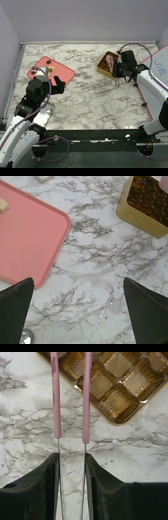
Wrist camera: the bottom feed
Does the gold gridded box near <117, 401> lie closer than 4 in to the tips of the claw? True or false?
false

